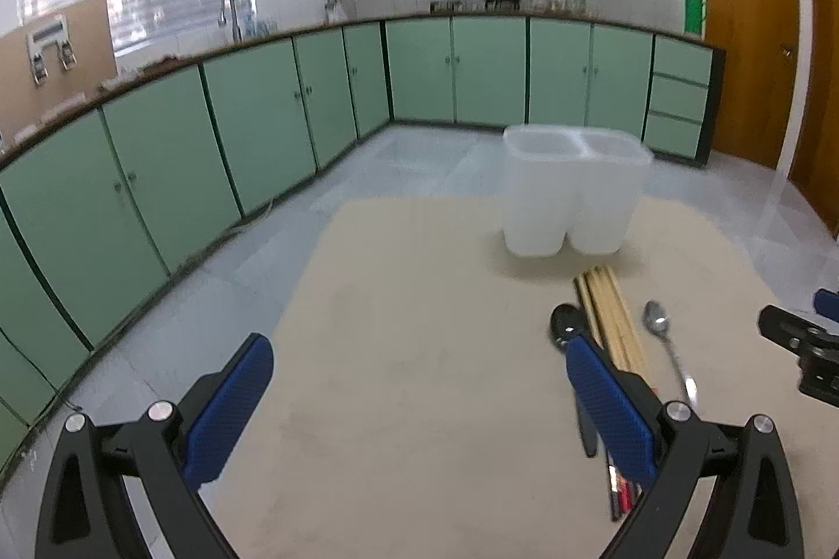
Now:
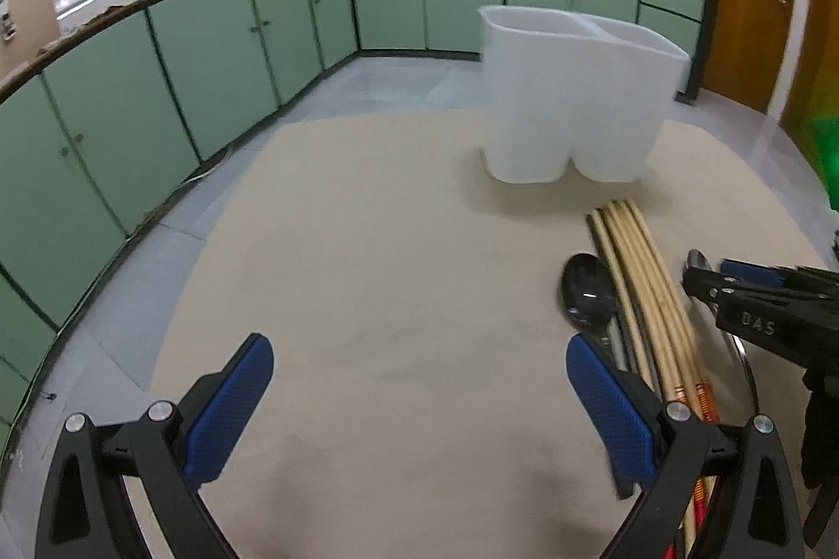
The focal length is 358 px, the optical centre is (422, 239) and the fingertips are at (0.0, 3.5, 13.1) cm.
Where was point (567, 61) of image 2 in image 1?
[563, 173]
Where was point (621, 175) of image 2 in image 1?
[603, 249]
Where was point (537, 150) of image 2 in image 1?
[541, 232]
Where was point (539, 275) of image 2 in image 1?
[537, 319]
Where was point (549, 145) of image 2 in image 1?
[550, 227]
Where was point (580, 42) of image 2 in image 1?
[570, 160]
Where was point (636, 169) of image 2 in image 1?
[616, 243]
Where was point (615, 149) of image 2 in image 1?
[597, 229]
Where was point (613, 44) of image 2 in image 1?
[594, 159]
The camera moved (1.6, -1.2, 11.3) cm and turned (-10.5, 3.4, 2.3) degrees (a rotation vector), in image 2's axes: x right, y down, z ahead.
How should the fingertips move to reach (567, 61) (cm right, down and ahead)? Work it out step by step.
Match in image 1: (563, 173)
Lens distortion: too large to triangulate
Estimated depth ≈ 18.8 cm
Right of the camera ≈ 9.0 cm
Down from the camera ≈ -11.0 cm
From the fingertips = (right, down, depth) − fingertips = (9.0, -11.0, 18.8) − (0.0, 3.5, 13.1) = (9.0, -14.5, 5.7) cm
Between the fingers? no
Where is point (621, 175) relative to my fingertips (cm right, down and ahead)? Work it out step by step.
Match in image 1: (603, 249)
Lens distortion: large, but it mostly cancels out here
Without the rotation = (603, 249) rotated by (10.5, -3.4, -2.3) degrees = (578, 177)
Disparity in x = 578 − 621 = -43 px
Pixels from centre = 578 − 422 = 156 px
Depth = (focal length × move right − pixels from centre × move ahead) ÷ disparity = (358 × 1.6 − 156 × 11.3) ÷ (-43) = (572.8 − 1762.8) ÷ (-43) = -1190 ÷ (-43) = 27.7 cm
Right of the camera ≈ 17.6 cm
Down from the camera ≈ -5.6 cm
From the fingertips = (right, down, depth) − fingertips = (17.6, -5.6, 27.7) − (0.0, 3.5, 13.1) = (17.6, -9.1, 14.6) cm
Between the fingers? no
